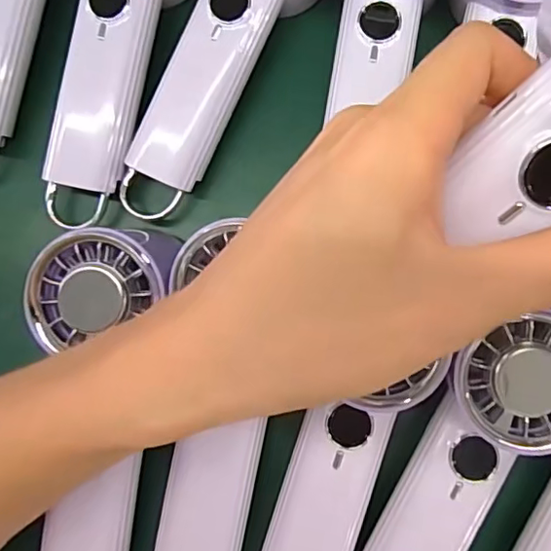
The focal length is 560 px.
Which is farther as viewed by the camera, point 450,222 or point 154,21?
point 154,21

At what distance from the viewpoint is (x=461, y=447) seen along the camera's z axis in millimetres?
253

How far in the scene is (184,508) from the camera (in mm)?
284

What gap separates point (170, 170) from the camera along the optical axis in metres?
0.30

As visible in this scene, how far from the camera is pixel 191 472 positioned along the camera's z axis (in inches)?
11.07

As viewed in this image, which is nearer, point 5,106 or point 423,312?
point 423,312

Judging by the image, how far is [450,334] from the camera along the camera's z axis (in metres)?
0.14

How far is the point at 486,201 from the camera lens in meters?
0.15

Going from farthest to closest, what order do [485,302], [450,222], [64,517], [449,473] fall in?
[64,517] > [449,473] > [450,222] > [485,302]

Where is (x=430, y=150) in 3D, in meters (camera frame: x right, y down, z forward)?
(0.039, -0.031, 0.134)

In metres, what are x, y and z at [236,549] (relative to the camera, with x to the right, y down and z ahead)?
(-0.017, 0.130, 0.285)

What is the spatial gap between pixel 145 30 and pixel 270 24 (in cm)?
6.7

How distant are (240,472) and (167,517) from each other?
43 mm

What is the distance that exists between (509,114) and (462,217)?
32mm

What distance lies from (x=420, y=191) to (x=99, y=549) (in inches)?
9.55

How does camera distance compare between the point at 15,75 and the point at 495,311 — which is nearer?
the point at 495,311

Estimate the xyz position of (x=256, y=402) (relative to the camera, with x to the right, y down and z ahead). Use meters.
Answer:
(-0.004, 0.032, 0.150)

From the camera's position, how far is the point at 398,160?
0.437ft

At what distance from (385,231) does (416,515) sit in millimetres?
178

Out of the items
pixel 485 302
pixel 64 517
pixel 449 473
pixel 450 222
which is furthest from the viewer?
pixel 64 517

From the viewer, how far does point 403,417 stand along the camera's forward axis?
27.0 cm

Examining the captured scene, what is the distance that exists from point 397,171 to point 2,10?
276mm

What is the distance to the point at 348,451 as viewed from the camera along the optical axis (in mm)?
260
